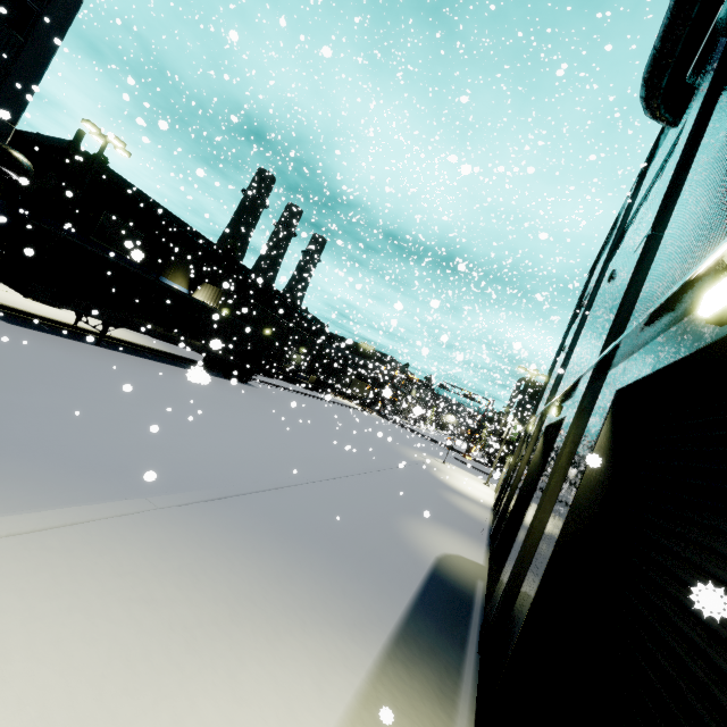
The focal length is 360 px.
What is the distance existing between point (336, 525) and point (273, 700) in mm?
4720

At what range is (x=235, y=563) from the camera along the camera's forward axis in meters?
5.13

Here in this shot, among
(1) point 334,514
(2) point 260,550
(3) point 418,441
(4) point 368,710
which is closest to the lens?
(4) point 368,710

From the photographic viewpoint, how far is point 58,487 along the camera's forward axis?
5.52 meters

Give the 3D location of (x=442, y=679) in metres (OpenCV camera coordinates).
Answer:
(1.02, 4.09, 4.70)

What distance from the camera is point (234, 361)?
981 inches

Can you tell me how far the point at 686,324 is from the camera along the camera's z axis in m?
3.33

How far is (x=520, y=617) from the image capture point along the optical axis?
4.89 meters

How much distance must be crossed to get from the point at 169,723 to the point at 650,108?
15.5 metres

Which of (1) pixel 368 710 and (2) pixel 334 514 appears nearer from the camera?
(1) pixel 368 710

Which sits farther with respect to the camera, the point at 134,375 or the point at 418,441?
the point at 418,441

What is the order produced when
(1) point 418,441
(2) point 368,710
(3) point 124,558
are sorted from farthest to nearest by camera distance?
(1) point 418,441 → (3) point 124,558 → (2) point 368,710

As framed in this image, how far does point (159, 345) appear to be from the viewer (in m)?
24.5

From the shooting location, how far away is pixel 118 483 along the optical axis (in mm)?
6375

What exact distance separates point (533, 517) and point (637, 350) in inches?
117

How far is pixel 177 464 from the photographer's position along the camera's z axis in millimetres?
8219

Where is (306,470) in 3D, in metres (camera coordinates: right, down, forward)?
(-1.91, 3.57, 12.10)

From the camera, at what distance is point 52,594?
346 cm

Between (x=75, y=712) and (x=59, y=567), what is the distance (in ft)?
5.34

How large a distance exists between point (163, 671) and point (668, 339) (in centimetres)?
569

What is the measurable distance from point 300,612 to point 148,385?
39.7ft

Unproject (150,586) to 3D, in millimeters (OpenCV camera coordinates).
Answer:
(-2383, 2497, 4066)

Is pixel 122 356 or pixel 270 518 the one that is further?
pixel 122 356
